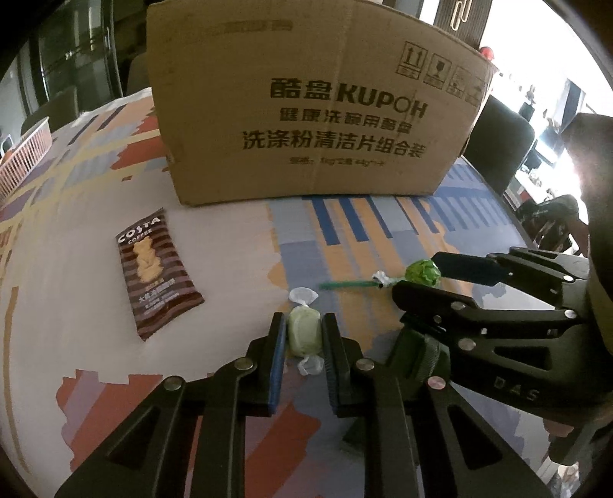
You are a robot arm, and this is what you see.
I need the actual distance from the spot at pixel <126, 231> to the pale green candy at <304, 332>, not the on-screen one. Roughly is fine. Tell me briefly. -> Approximately 16 cm.
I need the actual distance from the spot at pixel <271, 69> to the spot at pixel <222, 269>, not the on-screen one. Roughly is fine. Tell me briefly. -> Approximately 12 cm.
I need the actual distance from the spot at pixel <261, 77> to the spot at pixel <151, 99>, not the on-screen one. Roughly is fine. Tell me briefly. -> Approximately 45 cm.
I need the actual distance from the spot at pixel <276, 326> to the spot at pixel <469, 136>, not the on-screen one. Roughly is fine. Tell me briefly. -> Approximately 20 cm.
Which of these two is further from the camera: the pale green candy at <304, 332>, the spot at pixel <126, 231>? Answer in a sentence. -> I think the spot at pixel <126, 231>.
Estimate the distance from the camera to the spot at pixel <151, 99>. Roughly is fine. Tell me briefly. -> About 33 cm.
